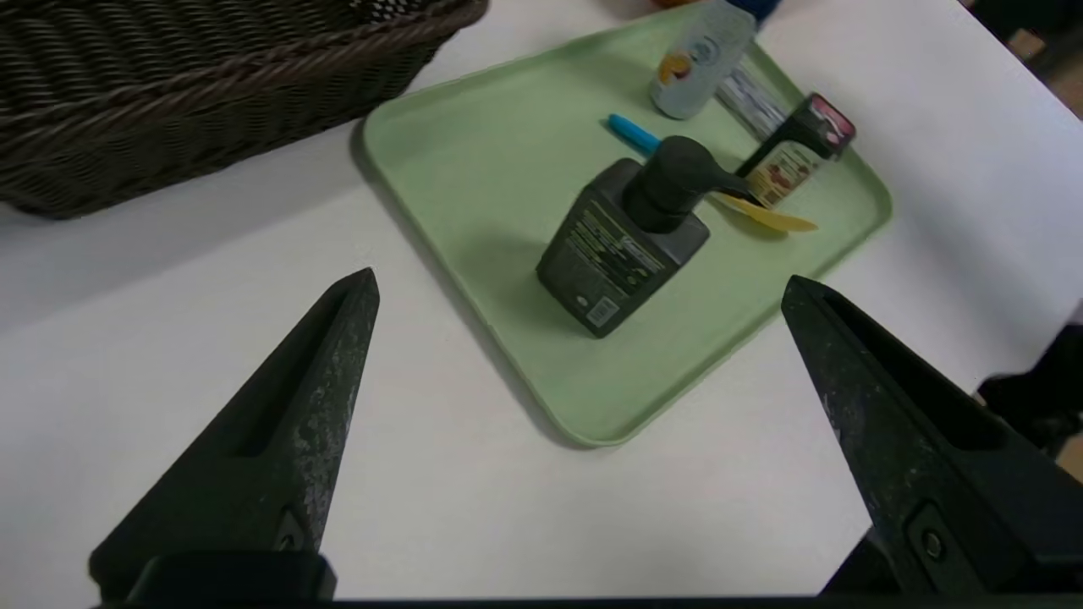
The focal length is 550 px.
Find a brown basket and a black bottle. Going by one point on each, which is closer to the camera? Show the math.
Brown basket: at (159, 87), depth ~ 22.9 cm
Black bottle: at (633, 233), depth ~ 26.2 cm
Comparison: 22.9 < 26.2
Closer: brown basket
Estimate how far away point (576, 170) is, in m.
0.399
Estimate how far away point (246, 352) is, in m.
0.291
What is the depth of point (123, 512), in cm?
24.9
